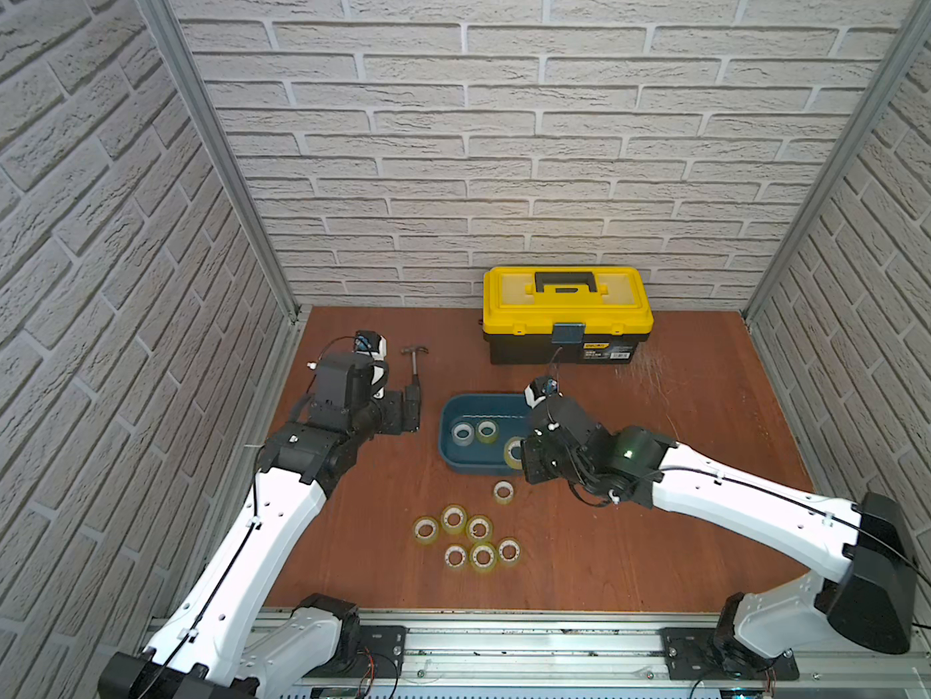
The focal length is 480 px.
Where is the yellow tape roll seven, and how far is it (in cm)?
(454, 555), 84.6 cm
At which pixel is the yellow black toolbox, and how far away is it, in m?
(531, 314), 1.007 m
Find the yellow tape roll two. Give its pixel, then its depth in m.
(424, 529), 0.879 m
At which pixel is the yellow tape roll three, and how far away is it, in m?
(454, 517), 0.890 m
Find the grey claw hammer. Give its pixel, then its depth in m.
(414, 351), 1.138 m
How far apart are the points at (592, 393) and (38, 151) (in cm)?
96.8
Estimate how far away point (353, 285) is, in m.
1.217
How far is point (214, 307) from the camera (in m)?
0.937
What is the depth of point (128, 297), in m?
0.713
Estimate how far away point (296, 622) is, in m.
0.609
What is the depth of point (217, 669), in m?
0.387
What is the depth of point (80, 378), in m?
0.631
